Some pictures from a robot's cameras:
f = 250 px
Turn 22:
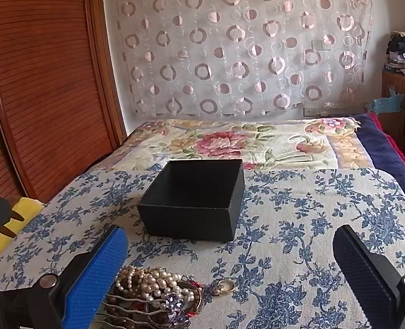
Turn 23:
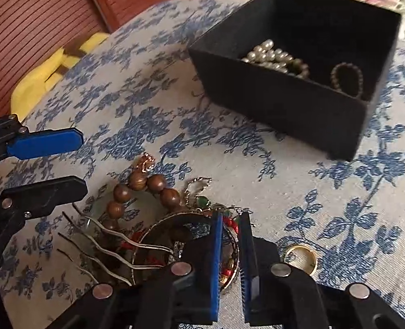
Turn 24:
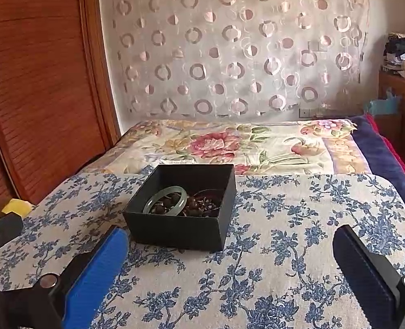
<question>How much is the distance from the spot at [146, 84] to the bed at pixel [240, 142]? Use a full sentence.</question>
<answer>A string stretched from the spot at [146, 84] to the bed at pixel [240, 142] would measure 1.37 meters.</answer>
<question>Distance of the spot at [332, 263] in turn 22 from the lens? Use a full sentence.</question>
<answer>Looking through the camera, the spot at [332, 263] in turn 22 is about 0.25 meters away.</answer>
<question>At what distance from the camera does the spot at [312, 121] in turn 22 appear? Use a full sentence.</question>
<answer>In camera coordinates, the spot at [312, 121] in turn 22 has a depth of 1.34 meters.</answer>
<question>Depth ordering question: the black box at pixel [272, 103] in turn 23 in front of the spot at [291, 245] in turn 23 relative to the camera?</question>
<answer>No.</answer>
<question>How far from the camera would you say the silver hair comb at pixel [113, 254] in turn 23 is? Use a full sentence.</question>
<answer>The depth of the silver hair comb at pixel [113, 254] in turn 23 is 0.16 meters.</answer>
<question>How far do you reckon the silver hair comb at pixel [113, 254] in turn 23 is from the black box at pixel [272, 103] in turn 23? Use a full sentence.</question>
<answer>The 3D distance between the silver hair comb at pixel [113, 254] in turn 23 and the black box at pixel [272, 103] in turn 23 comes to 0.15 meters.</answer>
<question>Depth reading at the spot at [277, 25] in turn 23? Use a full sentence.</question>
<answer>The distance between the lens and the spot at [277, 25] in turn 23 is 0.22 meters.</answer>
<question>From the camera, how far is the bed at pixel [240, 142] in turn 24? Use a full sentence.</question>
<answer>Looking through the camera, the bed at pixel [240, 142] in turn 24 is about 1.29 meters away.</answer>
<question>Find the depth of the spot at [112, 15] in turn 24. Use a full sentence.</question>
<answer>The spot at [112, 15] in turn 24 has a depth from the camera of 1.99 meters.</answer>
